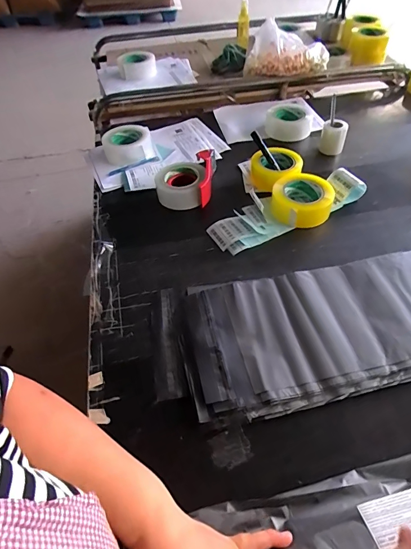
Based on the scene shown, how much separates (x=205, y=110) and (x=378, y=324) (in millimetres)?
905

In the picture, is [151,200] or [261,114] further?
[261,114]

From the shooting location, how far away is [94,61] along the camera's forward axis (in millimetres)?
1309

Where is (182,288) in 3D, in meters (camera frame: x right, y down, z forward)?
(-0.042, 0.025, 0.637)

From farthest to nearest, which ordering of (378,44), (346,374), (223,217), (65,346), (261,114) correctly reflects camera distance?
(65,346)
(378,44)
(261,114)
(223,217)
(346,374)

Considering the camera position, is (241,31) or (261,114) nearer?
(261,114)

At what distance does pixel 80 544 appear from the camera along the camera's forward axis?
241mm

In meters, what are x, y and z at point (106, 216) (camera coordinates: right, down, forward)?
(-0.219, -0.129, 0.791)

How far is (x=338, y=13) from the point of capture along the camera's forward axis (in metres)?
1.290

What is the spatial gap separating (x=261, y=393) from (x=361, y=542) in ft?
0.633

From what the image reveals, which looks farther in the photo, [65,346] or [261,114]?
[65,346]

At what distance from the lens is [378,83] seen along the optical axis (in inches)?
46.16

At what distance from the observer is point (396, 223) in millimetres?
731

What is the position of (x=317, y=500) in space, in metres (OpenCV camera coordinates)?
(0.128, 0.257, 0.406)

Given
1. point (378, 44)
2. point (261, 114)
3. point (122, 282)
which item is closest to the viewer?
point (122, 282)

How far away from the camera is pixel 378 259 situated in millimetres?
657

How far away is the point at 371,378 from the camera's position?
20.19 inches

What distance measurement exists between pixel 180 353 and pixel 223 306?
0.107m

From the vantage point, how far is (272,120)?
39.20 inches

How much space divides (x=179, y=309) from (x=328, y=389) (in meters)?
0.263

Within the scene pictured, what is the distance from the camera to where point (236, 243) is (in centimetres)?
70.1

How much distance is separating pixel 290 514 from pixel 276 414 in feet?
0.395

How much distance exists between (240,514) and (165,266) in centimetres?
41.7
